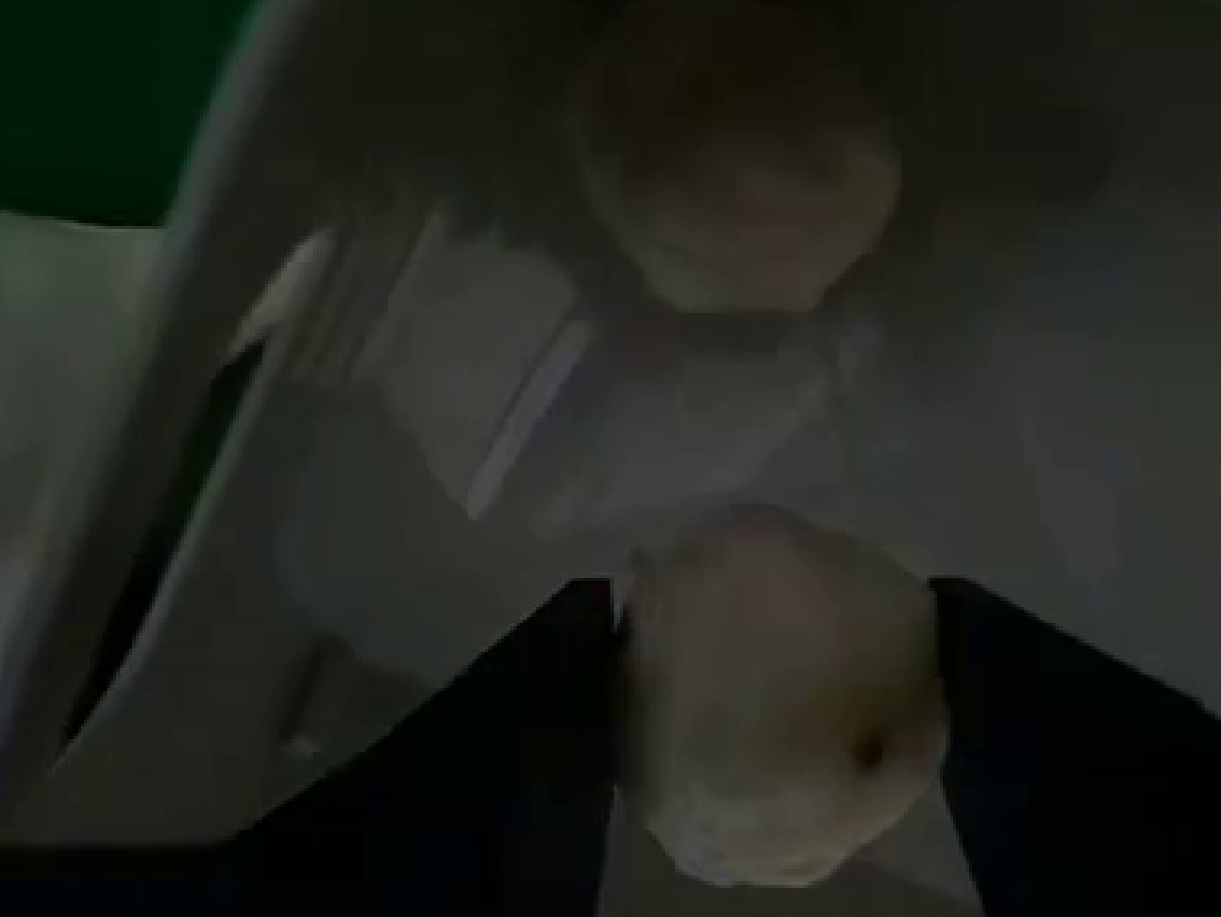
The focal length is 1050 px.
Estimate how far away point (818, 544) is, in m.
0.101
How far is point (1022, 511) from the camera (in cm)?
17.7
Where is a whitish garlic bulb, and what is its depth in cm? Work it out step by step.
Location: (754, 705)
Opposite edges: (784, 515), (784, 886)
Apparent size = 886 - 515 = 371 px
True size ≈ 3.5 cm
Distance = focal length · true size / apparent size = 1050 · 3.5 / 371 = 9.9 cm
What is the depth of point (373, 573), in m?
0.177
